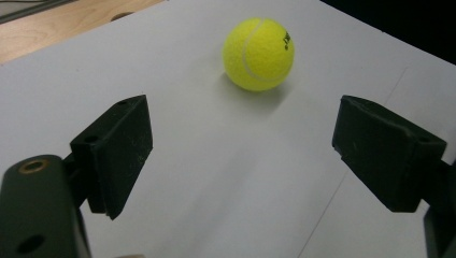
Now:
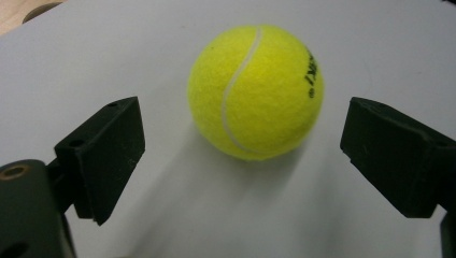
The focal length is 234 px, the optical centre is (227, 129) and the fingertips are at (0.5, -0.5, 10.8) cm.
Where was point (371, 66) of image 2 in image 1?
[332, 61]
